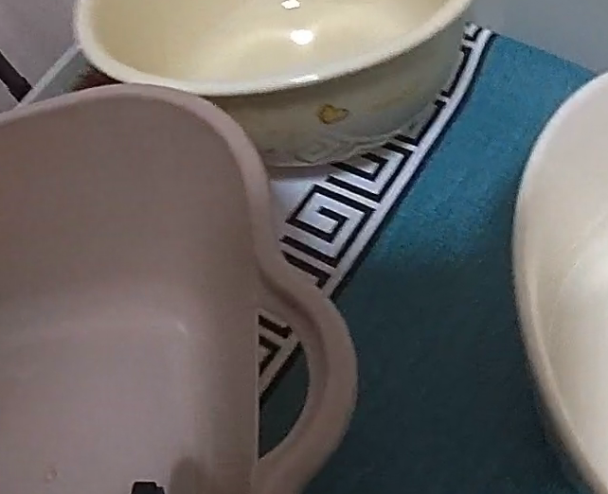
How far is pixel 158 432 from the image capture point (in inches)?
5.63

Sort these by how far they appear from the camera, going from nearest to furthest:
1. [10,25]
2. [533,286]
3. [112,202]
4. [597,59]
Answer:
[533,286]
[112,202]
[597,59]
[10,25]

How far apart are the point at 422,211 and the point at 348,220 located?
0.076 feet

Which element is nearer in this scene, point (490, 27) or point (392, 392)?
point (392, 392)

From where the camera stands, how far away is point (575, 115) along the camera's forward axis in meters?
0.124

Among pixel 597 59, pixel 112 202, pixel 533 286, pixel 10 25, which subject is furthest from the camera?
pixel 10 25

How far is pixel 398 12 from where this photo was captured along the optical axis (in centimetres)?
19.9

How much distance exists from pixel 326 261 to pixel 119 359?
6.6 cm

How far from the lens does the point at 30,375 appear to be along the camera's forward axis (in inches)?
6.16

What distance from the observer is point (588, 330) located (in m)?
0.146

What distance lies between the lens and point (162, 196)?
14.2 cm

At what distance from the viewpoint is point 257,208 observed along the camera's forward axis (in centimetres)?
10.7

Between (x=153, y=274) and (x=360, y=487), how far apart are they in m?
0.079

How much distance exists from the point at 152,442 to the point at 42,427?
0.117 feet

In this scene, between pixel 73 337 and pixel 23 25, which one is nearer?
pixel 73 337

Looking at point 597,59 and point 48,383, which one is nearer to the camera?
point 48,383

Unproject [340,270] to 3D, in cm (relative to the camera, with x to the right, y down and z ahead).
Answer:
(1.1, 0.7, 17.3)

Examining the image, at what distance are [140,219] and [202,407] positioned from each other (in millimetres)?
51

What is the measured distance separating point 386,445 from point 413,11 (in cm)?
14.3

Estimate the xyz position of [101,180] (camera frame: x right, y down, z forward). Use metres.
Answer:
(-0.050, -0.018, 0.143)

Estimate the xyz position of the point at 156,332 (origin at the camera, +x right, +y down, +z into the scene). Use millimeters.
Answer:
(-40, 23, 157)

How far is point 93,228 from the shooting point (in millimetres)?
151

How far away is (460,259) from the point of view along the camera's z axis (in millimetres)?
168
